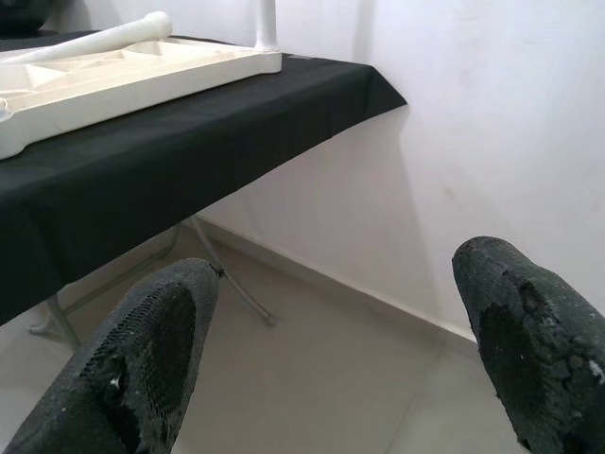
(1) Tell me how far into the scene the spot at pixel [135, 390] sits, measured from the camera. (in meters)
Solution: The camera is 0.06 meters from the spot at pixel [135, 390].
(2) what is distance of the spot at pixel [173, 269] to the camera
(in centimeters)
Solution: About 9 centimeters.
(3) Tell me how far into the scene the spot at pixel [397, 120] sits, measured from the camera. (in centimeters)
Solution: I'd say 78 centimeters.
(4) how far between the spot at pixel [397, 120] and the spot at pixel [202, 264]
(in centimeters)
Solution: I'd say 76 centimeters.
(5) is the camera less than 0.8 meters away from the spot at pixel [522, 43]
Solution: yep
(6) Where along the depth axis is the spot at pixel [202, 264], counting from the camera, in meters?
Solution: I'd estimate 0.09 meters.
